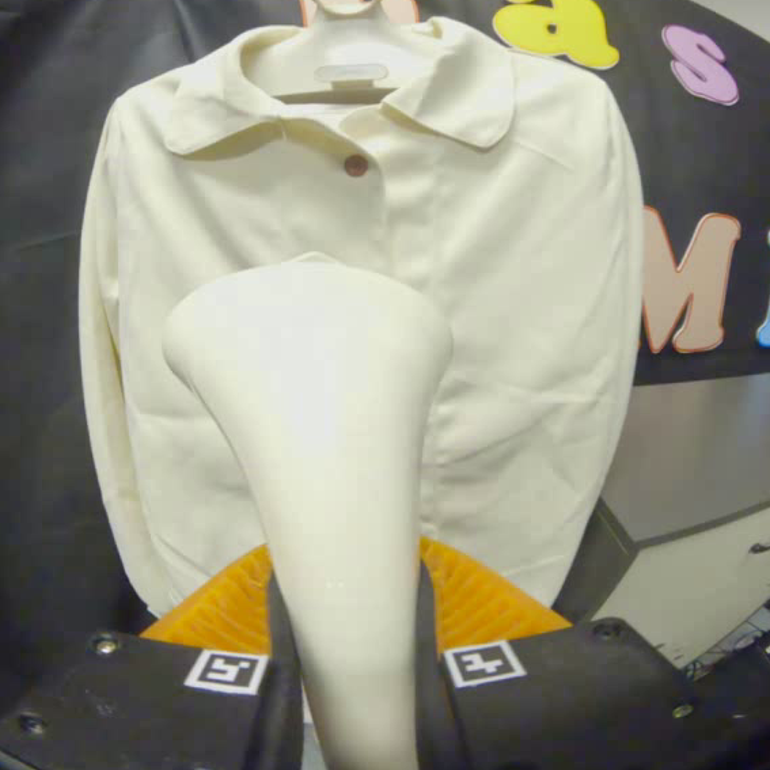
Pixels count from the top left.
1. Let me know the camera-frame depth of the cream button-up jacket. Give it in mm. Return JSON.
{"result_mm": 244}
